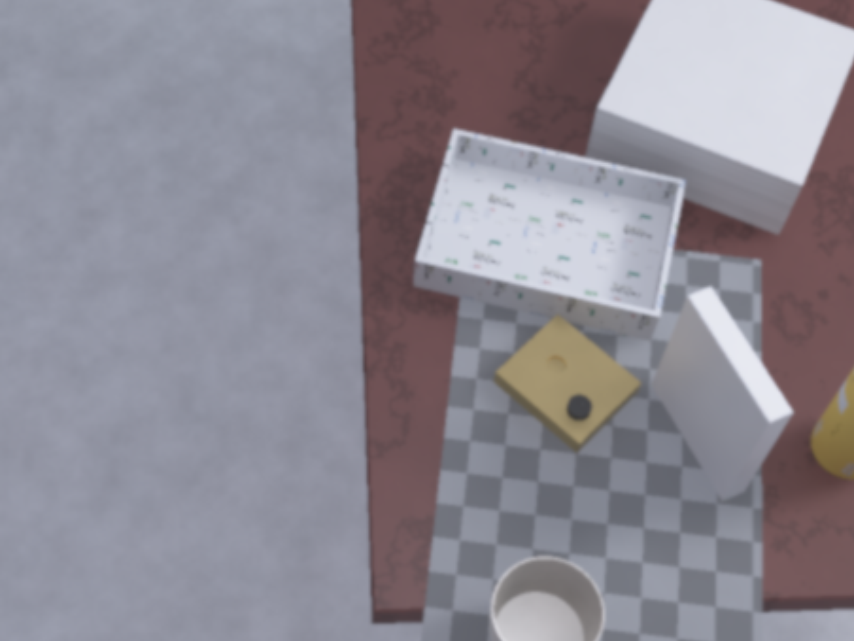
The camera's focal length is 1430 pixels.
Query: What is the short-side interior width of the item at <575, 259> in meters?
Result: 0.119
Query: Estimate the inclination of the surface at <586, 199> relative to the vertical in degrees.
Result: 89
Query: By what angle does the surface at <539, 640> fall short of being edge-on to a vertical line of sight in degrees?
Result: 90
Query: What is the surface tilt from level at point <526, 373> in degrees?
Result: 0
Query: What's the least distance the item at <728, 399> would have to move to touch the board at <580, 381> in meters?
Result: 0.012
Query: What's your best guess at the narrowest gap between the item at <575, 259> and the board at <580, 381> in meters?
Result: 0.005
